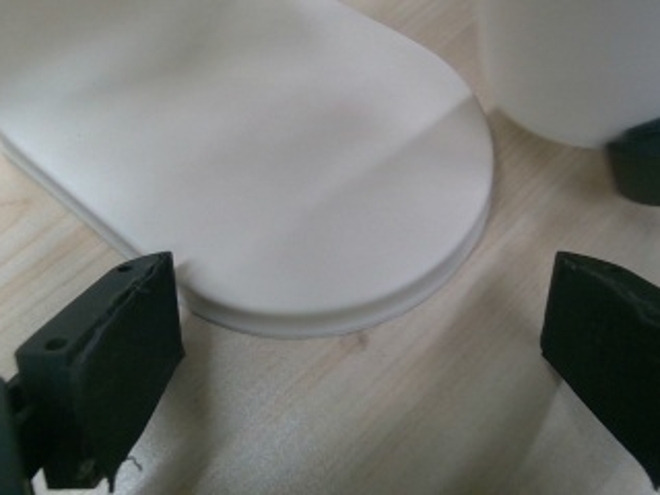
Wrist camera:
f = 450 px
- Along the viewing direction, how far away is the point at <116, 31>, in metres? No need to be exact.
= 0.14
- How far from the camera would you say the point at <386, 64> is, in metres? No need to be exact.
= 0.15
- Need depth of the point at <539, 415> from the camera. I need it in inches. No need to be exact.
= 4
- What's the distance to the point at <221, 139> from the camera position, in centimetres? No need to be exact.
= 13
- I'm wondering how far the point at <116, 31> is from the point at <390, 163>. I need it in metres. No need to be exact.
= 0.09
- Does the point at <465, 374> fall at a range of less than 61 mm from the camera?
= No
